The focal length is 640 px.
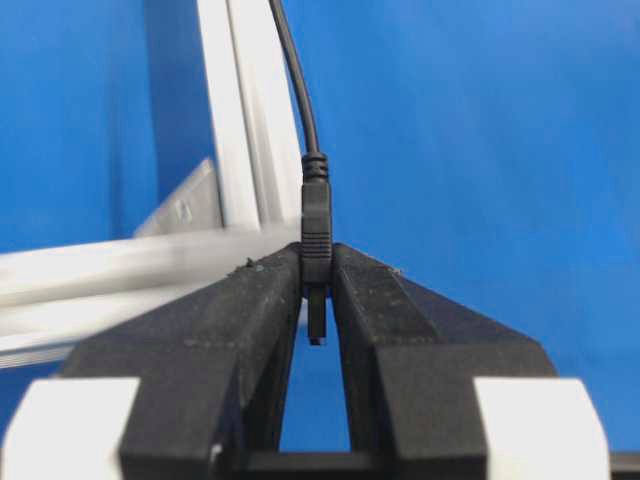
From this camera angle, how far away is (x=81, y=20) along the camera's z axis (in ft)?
0.927

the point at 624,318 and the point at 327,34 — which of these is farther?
the point at 327,34

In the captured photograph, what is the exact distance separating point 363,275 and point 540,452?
0.198 feet

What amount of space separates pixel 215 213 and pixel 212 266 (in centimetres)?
2.0

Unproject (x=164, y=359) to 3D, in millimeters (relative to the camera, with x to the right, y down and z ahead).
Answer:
(-16, 14, 72)

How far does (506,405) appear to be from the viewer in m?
0.066

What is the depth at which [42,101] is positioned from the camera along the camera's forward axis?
263 millimetres

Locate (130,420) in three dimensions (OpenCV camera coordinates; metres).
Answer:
(-0.018, 0.019, 0.064)

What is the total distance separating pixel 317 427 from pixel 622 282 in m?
0.141

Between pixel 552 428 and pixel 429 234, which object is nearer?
pixel 552 428

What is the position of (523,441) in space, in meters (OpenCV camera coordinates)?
(0.021, 0.020, 0.062)

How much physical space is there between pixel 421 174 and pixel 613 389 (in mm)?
113

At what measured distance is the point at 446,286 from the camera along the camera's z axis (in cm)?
25.2

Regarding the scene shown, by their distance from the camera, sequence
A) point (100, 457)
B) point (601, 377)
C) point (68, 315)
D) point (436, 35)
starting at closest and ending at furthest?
1. point (100, 457)
2. point (68, 315)
3. point (601, 377)
4. point (436, 35)

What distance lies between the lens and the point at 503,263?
0.259 m

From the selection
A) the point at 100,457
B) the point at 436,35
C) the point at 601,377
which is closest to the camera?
the point at 100,457

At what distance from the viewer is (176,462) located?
0.198 ft

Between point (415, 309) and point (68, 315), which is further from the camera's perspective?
point (68, 315)

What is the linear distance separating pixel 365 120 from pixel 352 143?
0.045 ft

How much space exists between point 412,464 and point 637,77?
0.308 meters

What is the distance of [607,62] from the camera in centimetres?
31.1

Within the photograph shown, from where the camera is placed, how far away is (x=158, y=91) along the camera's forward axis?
272 millimetres

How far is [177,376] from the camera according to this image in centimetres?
7.0
